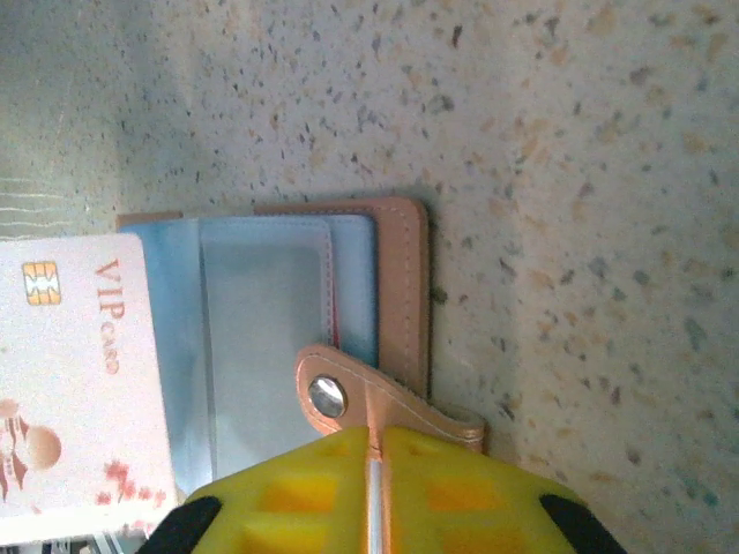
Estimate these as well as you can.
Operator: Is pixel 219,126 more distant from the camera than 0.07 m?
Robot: Yes
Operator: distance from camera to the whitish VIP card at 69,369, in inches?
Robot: Depth: 4.7 in.
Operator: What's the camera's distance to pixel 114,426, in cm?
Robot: Pixel 114,426 sits about 12.1 cm away.
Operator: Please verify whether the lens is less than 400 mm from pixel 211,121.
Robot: Yes
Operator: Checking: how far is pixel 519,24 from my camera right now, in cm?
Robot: 7.4 cm or so.
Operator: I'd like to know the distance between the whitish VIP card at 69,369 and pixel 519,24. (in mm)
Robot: My estimate is 131 mm.
